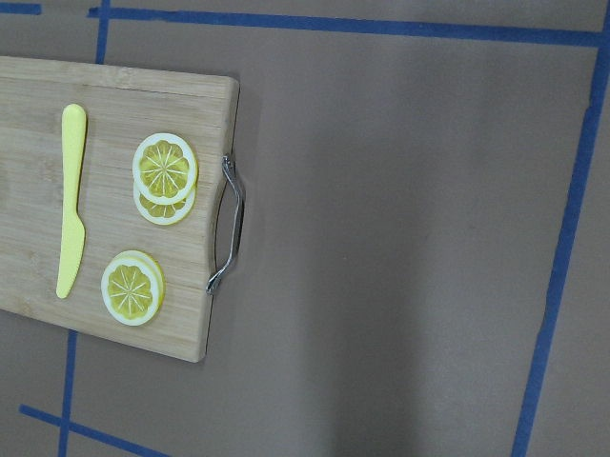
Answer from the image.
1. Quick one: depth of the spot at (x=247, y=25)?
35.5 centimetres.
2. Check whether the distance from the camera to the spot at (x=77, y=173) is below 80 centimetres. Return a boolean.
True
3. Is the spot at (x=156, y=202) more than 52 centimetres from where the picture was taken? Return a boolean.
False
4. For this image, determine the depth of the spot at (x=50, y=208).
40.0 centimetres.
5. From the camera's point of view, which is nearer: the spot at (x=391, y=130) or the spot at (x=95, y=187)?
The spot at (x=391, y=130).
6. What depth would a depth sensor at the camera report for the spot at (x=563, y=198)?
30.3 centimetres.
